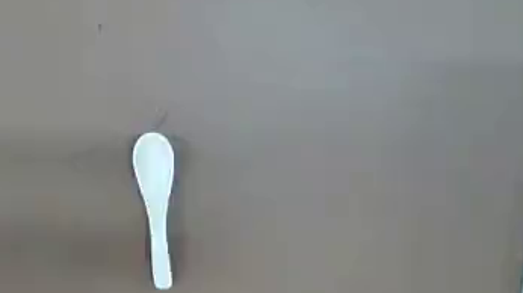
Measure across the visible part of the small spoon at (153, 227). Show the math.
Real size ≈ 14.0 cm
Edge pixels: (153, 133), (153, 281)
Size in pixels = 281 - 133 = 148 px
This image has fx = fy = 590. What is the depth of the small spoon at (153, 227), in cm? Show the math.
Depth = focal length × real size / size in pixels = 590 × 14.0 / 148 = 55.8 cm
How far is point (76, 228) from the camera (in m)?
0.54
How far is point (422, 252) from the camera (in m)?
0.54
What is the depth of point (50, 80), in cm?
52.4
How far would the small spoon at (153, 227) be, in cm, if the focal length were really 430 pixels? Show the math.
Depth = focal length × real size / size in pixels = 430 × 14.0 / 148 = 40.7 cm
